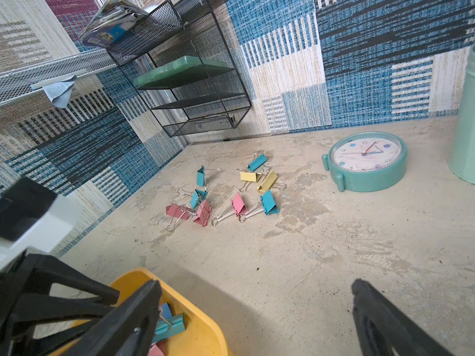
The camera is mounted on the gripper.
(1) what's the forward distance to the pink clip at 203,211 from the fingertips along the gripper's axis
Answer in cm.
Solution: 30.4
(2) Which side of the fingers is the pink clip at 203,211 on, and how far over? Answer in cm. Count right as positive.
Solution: -11.6
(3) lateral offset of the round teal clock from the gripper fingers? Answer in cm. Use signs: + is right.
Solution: 18.8
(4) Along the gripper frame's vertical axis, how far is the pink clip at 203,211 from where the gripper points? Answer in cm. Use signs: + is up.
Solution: -16.9
